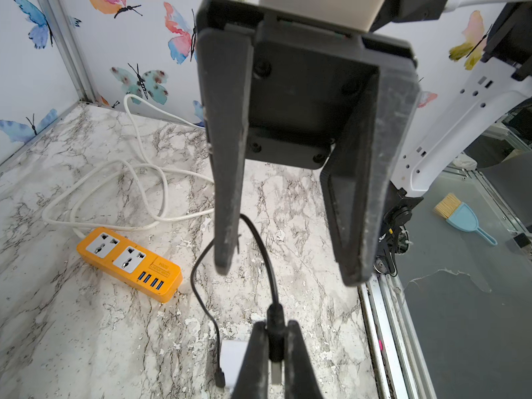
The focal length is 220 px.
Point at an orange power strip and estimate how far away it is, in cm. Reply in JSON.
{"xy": [106, 250], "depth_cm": 34.8}
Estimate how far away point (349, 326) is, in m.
0.39
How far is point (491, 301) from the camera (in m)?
0.48
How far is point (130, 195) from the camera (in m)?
0.45
